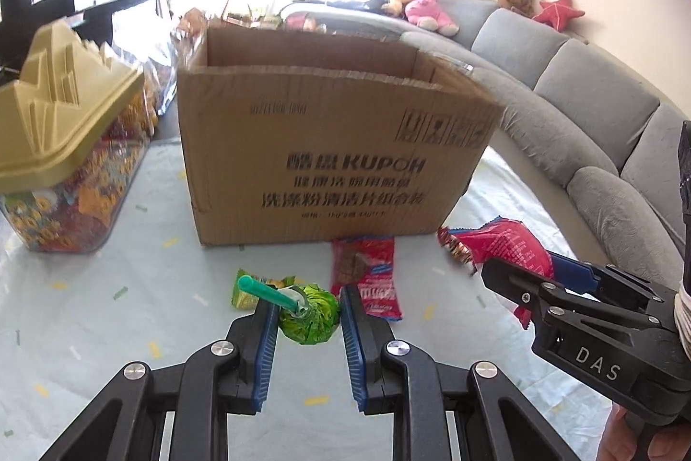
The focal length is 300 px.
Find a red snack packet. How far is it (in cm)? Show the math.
Location: (361, 261)
Edge pixels: (332, 282), (392, 278)
Span in pixels = sqrt((392 - 332)^2 + (282 - 278)^2) = 60 px
Physical span ≈ 4.7 cm
Depth = focal length * physical span / span in pixels = 300 * 4.7 / 60 = 23.5 cm
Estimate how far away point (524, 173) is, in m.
0.845
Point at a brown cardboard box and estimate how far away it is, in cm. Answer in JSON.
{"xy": [311, 135], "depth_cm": 17.5}
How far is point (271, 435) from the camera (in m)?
0.145
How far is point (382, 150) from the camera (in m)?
0.191
